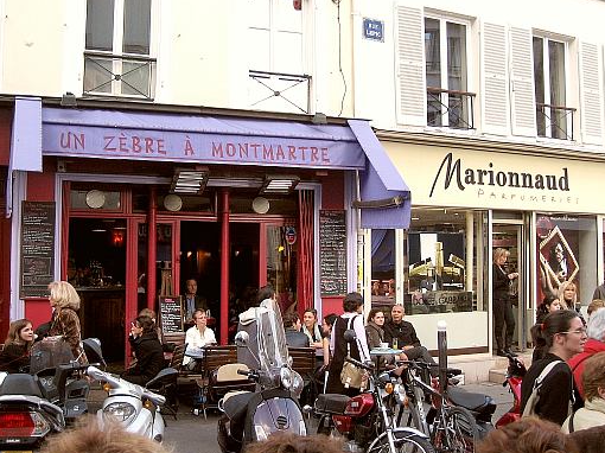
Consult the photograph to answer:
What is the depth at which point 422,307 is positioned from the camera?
40.9ft

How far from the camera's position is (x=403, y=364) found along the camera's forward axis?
7.42 metres

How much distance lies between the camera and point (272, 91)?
1142 cm

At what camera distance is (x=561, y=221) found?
1397 cm

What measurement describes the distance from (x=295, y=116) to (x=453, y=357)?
4.62 meters

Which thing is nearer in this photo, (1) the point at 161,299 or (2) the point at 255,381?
(2) the point at 255,381

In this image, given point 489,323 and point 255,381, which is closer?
point 255,381

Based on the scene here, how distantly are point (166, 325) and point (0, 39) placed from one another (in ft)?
14.3

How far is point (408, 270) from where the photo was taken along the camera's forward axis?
12.4m

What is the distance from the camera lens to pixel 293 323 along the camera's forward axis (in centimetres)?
1047

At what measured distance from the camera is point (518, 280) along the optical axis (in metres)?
13.5

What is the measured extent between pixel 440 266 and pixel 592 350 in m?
8.07

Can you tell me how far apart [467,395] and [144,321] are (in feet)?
12.8

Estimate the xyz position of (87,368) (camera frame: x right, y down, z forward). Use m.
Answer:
(-1.65, 1.08, 6.07)

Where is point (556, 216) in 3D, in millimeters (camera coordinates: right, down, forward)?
(4516, -179, 13870)

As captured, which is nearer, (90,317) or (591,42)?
(90,317)

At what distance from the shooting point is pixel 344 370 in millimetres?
8001

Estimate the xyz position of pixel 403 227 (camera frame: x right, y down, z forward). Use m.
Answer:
(1.40, 0.01, 10.81)

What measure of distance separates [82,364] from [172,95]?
5039 millimetres

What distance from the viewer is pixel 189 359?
9633mm

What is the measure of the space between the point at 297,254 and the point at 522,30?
5.75 meters

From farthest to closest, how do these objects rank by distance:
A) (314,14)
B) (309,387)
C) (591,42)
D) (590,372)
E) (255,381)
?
(591,42) → (314,14) → (309,387) → (255,381) → (590,372)

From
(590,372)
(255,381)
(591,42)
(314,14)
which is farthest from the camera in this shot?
(591,42)
